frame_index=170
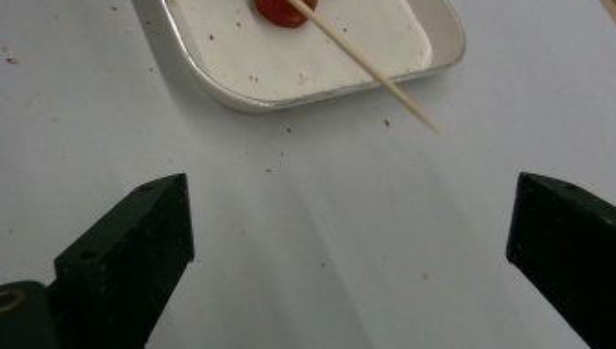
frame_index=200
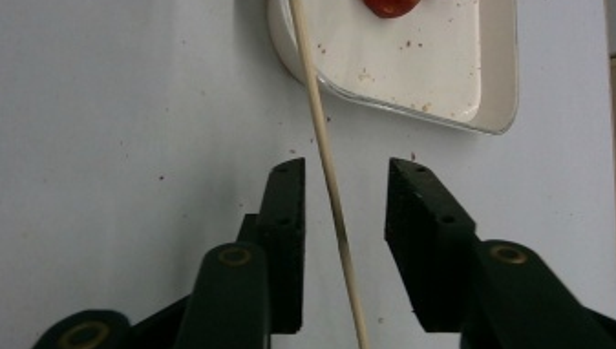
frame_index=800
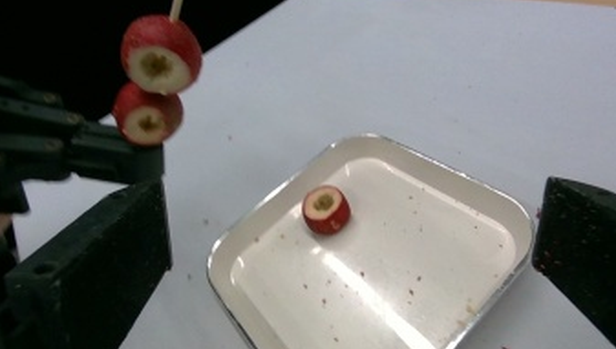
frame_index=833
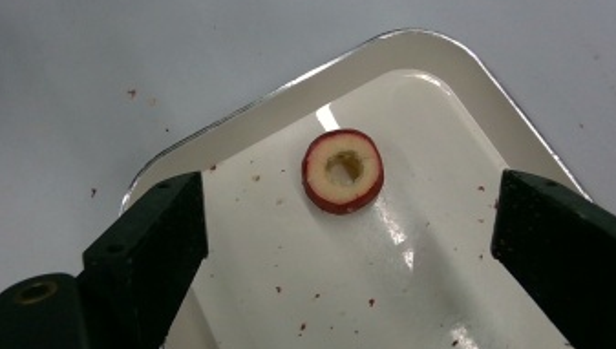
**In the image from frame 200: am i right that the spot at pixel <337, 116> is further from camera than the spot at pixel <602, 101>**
no

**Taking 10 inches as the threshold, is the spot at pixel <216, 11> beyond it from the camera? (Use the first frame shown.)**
no

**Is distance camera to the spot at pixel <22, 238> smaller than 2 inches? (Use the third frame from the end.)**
no

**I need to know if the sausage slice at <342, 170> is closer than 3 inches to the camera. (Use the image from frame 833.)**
no

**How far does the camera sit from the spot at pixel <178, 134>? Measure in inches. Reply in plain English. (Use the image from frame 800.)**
Maybe 16.5 inches.

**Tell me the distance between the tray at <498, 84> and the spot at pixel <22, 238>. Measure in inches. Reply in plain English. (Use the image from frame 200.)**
Looks like 8.3 inches.

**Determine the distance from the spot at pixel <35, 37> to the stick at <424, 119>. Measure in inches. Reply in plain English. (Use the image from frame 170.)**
I'd say 6.3 inches.

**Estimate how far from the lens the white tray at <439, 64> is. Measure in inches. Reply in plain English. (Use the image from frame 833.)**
I'd estimate 6.3 inches.

